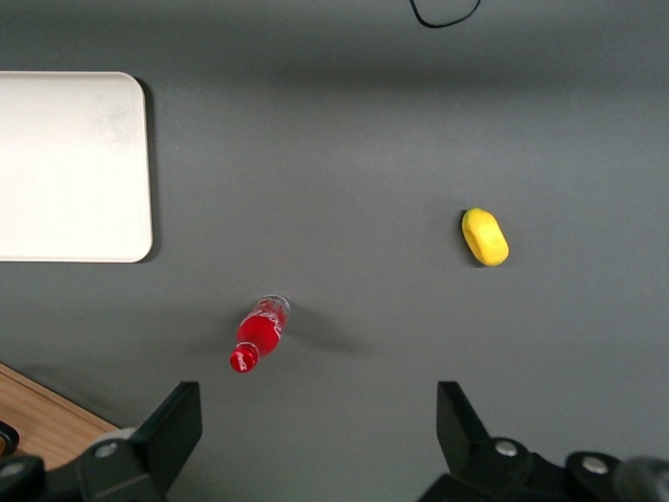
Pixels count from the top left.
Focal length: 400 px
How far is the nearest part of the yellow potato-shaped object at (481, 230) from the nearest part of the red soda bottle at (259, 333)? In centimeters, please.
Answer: 26.7
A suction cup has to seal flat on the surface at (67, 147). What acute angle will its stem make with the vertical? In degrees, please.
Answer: 0
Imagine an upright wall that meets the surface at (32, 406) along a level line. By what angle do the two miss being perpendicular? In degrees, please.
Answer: 90
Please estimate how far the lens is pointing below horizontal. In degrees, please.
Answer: 82
